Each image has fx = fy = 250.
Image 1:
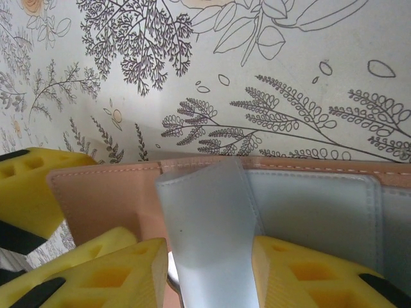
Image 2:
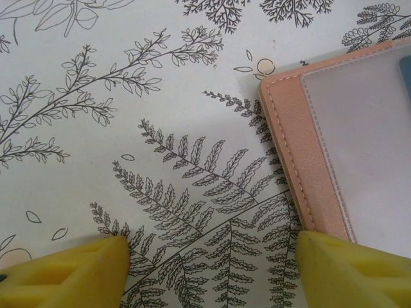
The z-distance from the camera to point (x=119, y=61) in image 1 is 12.5 cm.
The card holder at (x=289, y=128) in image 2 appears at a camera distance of 9.6 cm.
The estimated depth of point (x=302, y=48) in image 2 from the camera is 10.7 cm.
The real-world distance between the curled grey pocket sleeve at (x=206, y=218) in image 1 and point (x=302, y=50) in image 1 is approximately 6.4 cm.
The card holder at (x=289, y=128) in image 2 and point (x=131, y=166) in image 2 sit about 6.3 cm from each other.
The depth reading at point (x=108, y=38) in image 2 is 10.5 cm.
